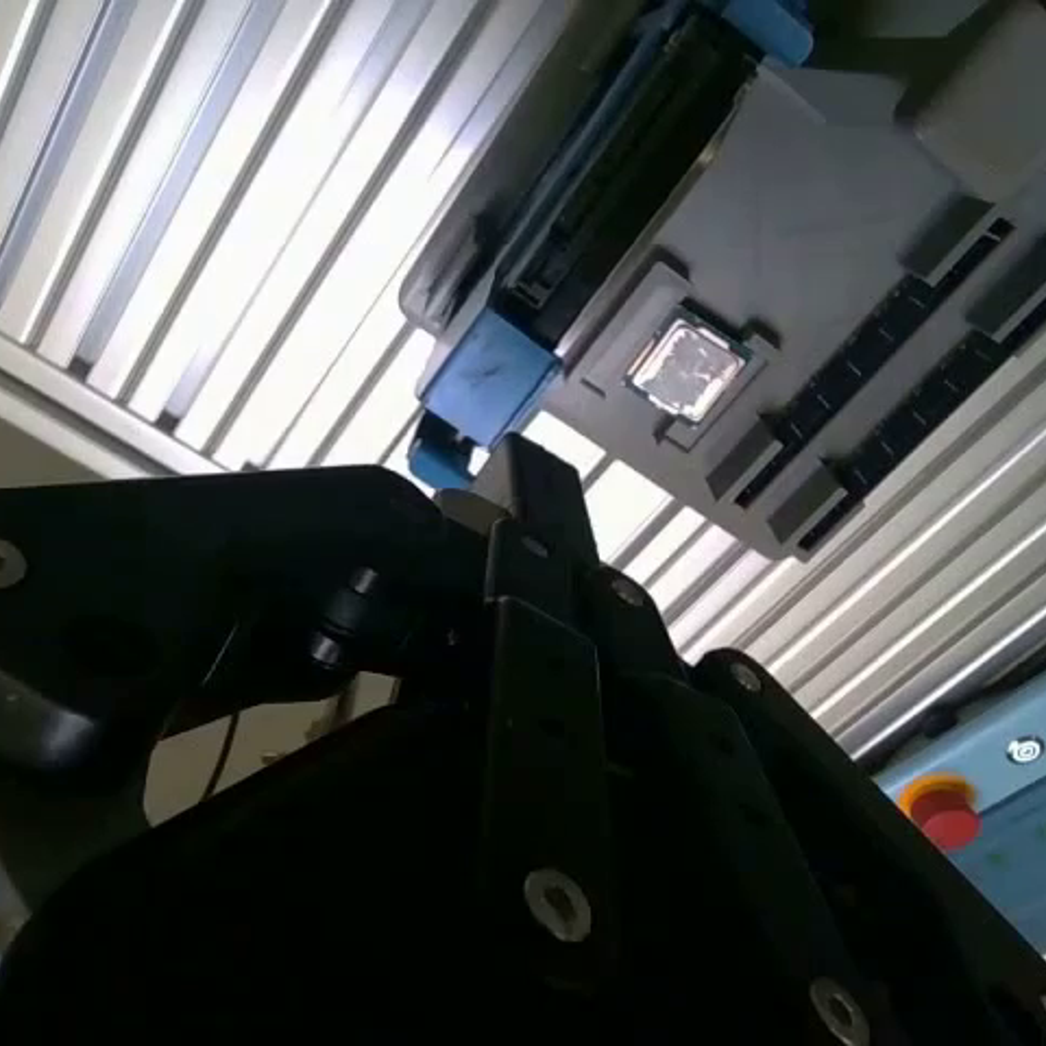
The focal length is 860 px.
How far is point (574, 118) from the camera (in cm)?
29.7
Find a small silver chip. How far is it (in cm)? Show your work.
Position in the image: (685, 369)
Opposite edges: (658, 404), (716, 330)
Span in pixels = sqrt((716 - 658)^2 + (404 - 330)^2) = 94 px
Real span ≈ 3.5 cm
Depth = focal length * real span / span in pixels = 860 * 3.5 / 94 = 32.0 cm
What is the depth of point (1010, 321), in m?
0.305
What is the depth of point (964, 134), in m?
0.173
